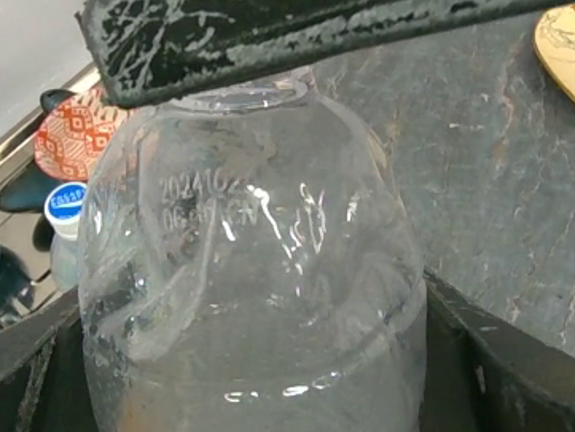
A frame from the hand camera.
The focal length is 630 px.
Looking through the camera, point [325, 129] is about 9 centimeters away.
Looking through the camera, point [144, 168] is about 9 centimeters away.
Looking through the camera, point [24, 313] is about 55 centimeters away.
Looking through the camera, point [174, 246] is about 9 centimeters away.
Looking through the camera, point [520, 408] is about 8 centimeters away.
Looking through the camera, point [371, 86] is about 64 centimeters away.
